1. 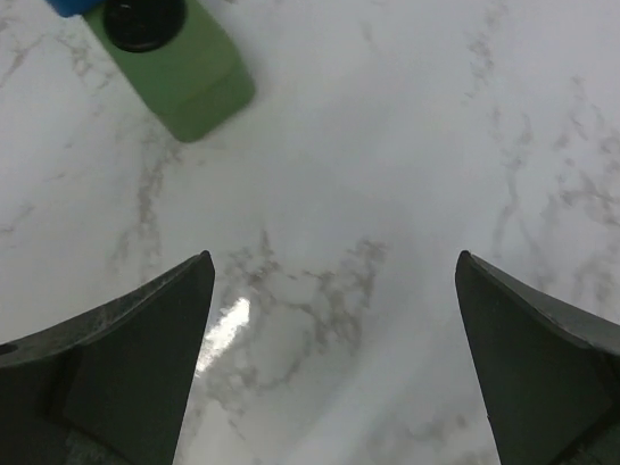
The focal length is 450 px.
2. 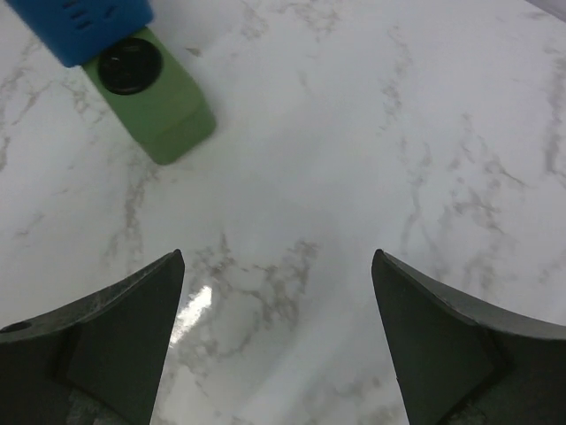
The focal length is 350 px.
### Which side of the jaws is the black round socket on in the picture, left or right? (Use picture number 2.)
left

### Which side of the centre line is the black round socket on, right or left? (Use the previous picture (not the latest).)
left

